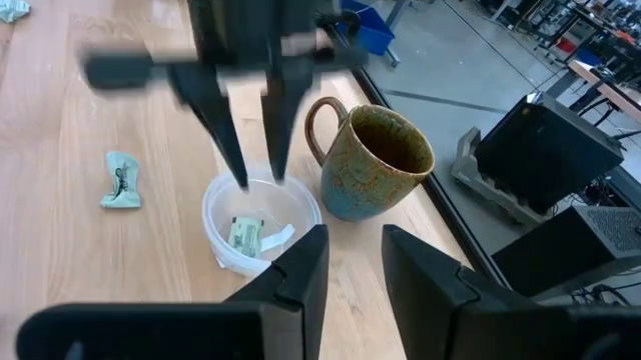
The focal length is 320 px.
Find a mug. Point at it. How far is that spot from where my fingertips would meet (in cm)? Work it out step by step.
Where the fingertips would meet: at (355, 237), depth ≈ 10.9 cm
Mug: at (377, 163), depth ≈ 29.0 cm
Forward = object depth - fingertip depth = 29.0 - 10.9 = 18.1 cm
Right of the fingertips ≈ 3.7 cm
Down from the fingertips ≈ -3.6 cm
Straight-line distance = √(forward² + right² + down²) = √(18.1² + 3.7² + (-3.6)²) = 18.8 cm
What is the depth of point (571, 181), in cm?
188.7
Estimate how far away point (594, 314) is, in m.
0.034
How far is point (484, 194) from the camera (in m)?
2.010
